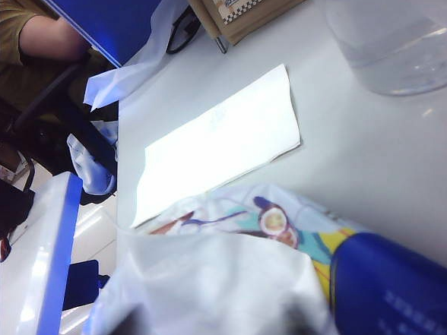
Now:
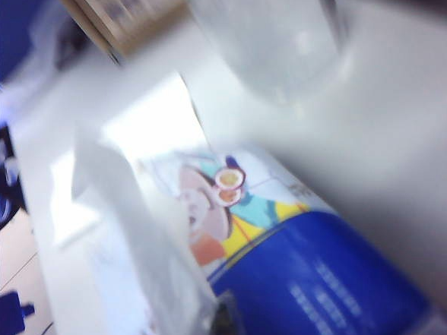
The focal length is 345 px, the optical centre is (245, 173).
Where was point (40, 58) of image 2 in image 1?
[157, 44]
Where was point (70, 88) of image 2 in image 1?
[177, 73]
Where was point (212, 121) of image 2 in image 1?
[311, 119]
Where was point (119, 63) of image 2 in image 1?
[225, 50]
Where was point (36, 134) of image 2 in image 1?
[140, 115]
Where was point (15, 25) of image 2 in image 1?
[140, 11]
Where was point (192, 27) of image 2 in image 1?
[307, 15]
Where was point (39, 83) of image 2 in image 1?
[152, 67]
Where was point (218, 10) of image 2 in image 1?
out of view
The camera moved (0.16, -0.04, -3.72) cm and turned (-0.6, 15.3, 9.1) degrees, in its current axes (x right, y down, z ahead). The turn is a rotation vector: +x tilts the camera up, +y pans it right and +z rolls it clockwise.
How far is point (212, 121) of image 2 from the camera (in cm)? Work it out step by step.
In image 1: (311, 119)
Lens distortion: small
Without the rotation = (311, 119) rotated by (0.6, -15.3, -9.1) degrees = (209, 114)
Shift in y = 114 - 121 = -7 px, too small to triangulate
Depth by eye ≈ 27.7 cm
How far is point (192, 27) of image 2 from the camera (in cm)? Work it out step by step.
In image 1: (307, 15)
Lens distortion: small
Without the rotation = (307, 15) rotated by (0.6, -15.3, -9.1) degrees = (188, 10)
Shift in y = 10 - 27 = -17 px
Pixels from centre = 10 - 173 = -163 px
Depth = (focal length × move down - pixels from centre × move ahead) / shift = (345 × (-0.04) - (-163) × (-3.72)) / (-17) = (-13.8 - 606.36) / (-17) = -620.16 / (-17) = 36.5 cm
